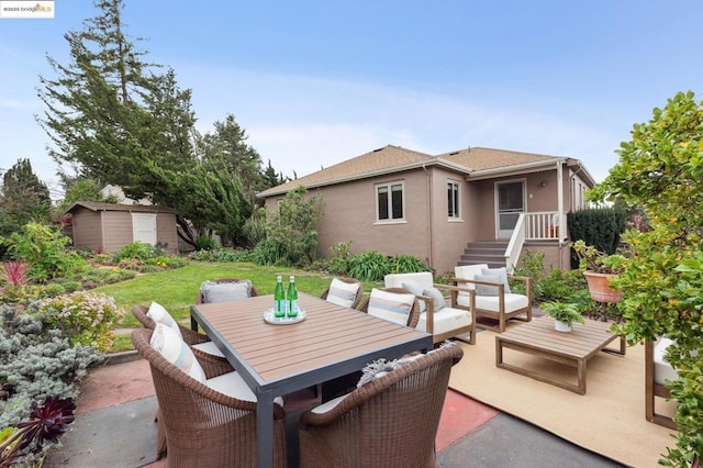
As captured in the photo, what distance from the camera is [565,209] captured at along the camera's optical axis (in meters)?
10.1

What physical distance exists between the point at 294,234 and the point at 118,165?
9858 millimetres

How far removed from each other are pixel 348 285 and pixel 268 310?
1089mm

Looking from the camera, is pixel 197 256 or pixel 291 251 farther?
pixel 197 256

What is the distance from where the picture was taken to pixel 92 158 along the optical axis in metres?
15.2

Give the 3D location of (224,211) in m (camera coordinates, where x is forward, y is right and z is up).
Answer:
(15.03, -6.06, 1.08)

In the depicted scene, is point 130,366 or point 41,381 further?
point 130,366

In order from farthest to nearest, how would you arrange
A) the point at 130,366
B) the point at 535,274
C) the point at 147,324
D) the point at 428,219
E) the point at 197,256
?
the point at 197,256
the point at 428,219
the point at 535,274
the point at 130,366
the point at 147,324

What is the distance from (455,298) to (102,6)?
23.4 meters

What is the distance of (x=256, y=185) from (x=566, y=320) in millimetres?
25300

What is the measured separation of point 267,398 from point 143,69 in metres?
22.3

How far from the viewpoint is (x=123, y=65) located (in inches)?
670

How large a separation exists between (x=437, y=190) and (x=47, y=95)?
19.2 meters

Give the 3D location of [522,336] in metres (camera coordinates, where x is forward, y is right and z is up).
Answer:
(3.53, 1.91, -1.15)

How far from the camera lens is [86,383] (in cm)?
322

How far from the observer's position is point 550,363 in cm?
375

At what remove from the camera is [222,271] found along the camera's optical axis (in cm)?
1020

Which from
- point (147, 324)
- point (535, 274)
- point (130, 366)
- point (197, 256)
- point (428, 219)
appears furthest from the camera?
point (197, 256)

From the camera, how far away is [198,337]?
310cm

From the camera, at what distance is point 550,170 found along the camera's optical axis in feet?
32.3

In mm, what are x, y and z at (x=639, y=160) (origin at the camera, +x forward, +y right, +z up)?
(1384, 1268, 321)

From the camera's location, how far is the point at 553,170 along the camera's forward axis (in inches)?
387

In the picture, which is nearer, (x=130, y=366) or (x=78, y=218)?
(x=130, y=366)
